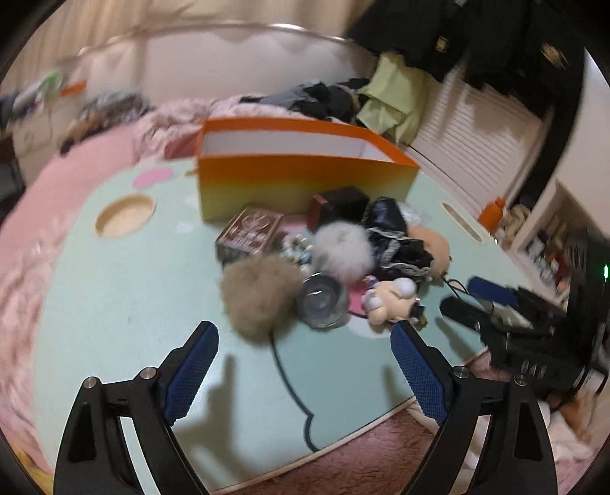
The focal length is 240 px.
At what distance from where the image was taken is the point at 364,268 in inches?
6.70

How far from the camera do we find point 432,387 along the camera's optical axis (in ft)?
0.209

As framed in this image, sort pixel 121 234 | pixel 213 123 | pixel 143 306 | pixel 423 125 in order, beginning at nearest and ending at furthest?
pixel 143 306
pixel 121 234
pixel 213 123
pixel 423 125

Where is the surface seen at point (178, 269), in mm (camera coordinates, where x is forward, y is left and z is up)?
(166, 98, -8)

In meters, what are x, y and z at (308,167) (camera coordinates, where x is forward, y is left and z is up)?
(0.194, -0.003, 0.080)

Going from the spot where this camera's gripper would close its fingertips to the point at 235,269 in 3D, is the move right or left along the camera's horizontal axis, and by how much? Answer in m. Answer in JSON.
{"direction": "left", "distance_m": 0.043}

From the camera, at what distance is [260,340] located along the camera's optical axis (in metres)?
0.142

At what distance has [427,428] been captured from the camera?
0.359ft

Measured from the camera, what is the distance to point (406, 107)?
0.849 meters

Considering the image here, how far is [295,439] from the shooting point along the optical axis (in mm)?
103

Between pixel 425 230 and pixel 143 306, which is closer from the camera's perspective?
pixel 143 306

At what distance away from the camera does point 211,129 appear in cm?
23.9

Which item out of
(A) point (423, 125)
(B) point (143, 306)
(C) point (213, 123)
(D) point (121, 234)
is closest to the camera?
(B) point (143, 306)

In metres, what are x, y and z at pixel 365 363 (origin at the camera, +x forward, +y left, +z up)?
(0.143, -0.041, -0.070)

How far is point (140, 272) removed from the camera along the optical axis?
0.155 metres

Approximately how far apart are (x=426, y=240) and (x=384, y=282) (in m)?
0.074

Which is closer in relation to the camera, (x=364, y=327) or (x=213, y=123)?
(x=364, y=327)

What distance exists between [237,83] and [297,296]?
55.37 inches

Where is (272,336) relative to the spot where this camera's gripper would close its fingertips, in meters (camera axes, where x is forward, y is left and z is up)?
(0.016, 0.021, -0.015)

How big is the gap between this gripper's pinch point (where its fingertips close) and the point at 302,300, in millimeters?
21

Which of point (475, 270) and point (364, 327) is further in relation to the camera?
point (475, 270)

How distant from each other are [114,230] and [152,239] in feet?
0.178

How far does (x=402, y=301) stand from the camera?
0.487ft

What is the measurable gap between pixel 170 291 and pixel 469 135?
1.062 meters

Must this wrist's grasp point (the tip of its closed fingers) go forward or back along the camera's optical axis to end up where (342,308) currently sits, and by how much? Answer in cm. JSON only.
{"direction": "forward", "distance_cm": 2.1}

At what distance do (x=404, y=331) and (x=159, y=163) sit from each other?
343 mm

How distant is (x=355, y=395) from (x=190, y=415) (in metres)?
0.100
